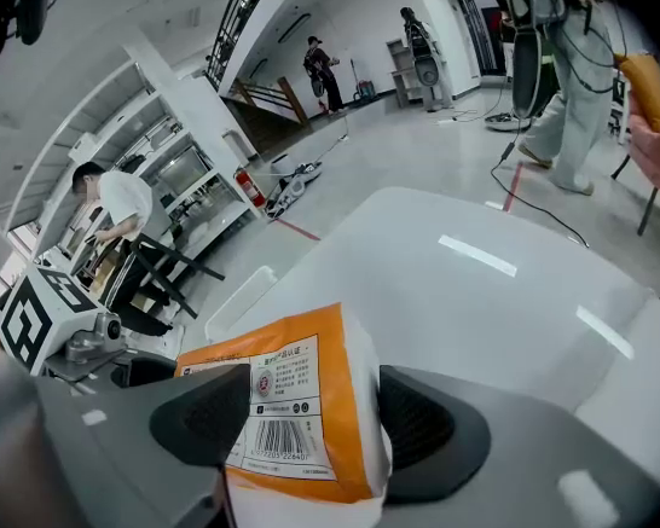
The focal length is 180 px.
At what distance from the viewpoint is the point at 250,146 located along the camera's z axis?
317.8 centimetres

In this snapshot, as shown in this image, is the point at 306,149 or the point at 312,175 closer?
the point at 312,175

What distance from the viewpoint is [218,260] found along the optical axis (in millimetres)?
1452

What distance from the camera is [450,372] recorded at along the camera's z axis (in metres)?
0.104

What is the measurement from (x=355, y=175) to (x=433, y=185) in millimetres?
631

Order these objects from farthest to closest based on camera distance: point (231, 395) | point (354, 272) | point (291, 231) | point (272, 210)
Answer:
point (272, 210) > point (291, 231) > point (354, 272) > point (231, 395)

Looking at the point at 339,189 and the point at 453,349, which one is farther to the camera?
the point at 339,189

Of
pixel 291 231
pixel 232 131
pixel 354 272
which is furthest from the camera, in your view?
pixel 232 131

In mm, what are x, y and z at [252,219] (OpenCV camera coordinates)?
(-776, -458, 1715)

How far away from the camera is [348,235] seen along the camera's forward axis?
0.793ft

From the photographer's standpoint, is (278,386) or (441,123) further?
(441,123)

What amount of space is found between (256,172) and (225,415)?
2.377m

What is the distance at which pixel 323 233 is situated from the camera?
102.9cm

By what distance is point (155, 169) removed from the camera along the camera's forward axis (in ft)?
3.872

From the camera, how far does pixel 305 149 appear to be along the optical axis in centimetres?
215.5

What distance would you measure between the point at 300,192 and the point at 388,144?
3.276 feet

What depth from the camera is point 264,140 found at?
3.644 metres

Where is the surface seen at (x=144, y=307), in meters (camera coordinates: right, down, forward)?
(-1.798, 0.406, 1.238)

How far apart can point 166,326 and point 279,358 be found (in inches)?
53.55

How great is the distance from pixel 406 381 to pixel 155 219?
1327 mm

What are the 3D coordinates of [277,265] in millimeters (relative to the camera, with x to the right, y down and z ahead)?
(-301, 6, 1017)

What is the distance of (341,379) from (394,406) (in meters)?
0.028

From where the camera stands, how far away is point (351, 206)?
1.107m
